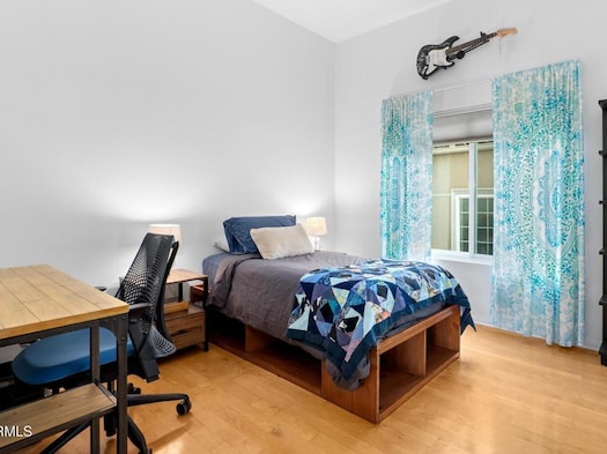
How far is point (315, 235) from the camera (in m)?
3.987
